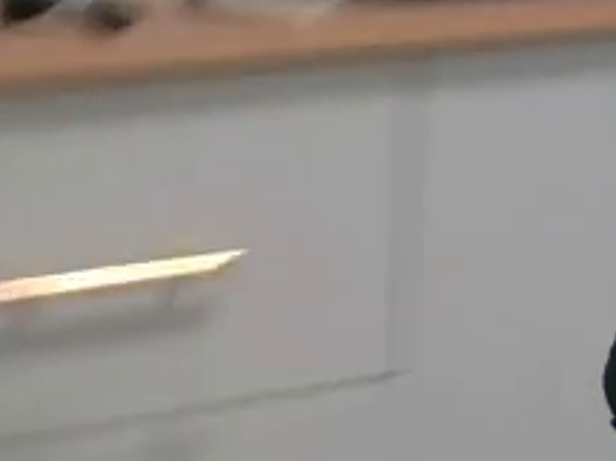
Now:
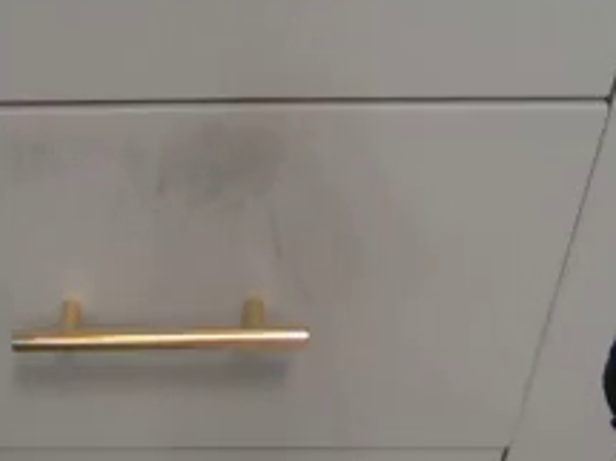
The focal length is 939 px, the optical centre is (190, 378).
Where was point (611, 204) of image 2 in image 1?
[426, 436]
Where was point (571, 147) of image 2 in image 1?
[396, 405]
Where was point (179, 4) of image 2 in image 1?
[151, 354]
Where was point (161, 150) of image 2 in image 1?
[142, 446]
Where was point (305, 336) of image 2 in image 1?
out of view
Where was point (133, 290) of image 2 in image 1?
out of view
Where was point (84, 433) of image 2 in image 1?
out of view
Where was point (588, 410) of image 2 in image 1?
out of view
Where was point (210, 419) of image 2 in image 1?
out of view
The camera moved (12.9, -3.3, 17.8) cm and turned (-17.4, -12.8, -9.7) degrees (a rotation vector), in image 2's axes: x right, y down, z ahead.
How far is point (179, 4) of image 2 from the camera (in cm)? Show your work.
Match in image 1: (151, 354)
Lens distortion: small
Without the rotation = (151, 354) rotated by (17.4, 12.8, 9.7) degrees = (398, 66)
Parallax in x = 398 - 179 = 219 px
Pixels from centre = 398 - 190 = 208 px
Depth = (focal length · move right - pixels from centre · move ahead) / parallax = (939 · 12.9 - 208 · 17.8) / 219 = (12113.1 - 3702.4) / 219 = 8410.7 / 219 = 38.4 cm
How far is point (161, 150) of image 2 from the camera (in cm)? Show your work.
Match in image 1: (142, 446)
Lens distortion: small
Without the rotation = (142, 446) rotated by (17.4, 12.8, 9.7) degrees = (369, 165)
Parallax in x = 369 - 161 = 208 px
Pixels from centre = 369 - 190 = 179 px
Depth = (focal length · move right - pixels from centre · move ahead) / parallax = (939 · 12.9 - 179 · 17.8) / 208 = (12113.1 - 3186.2) / 208 = 8926.9 / 208 = 42.9 cm
